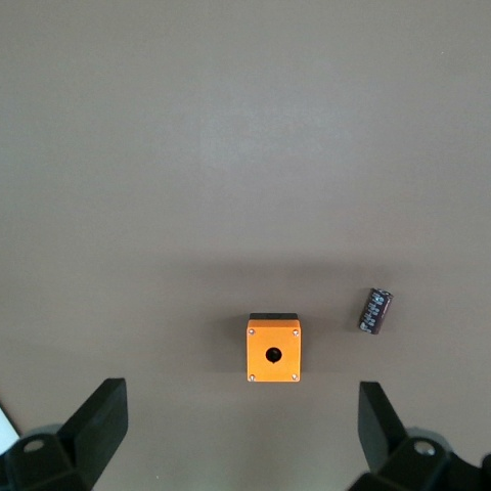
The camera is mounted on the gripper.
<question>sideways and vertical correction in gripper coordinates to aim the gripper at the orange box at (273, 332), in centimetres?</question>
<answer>right: 1.6, down: 9.8</answer>
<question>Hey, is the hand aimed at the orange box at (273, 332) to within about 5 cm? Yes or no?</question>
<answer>No.</answer>
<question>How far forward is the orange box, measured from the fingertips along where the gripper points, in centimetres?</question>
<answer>36.0</answer>
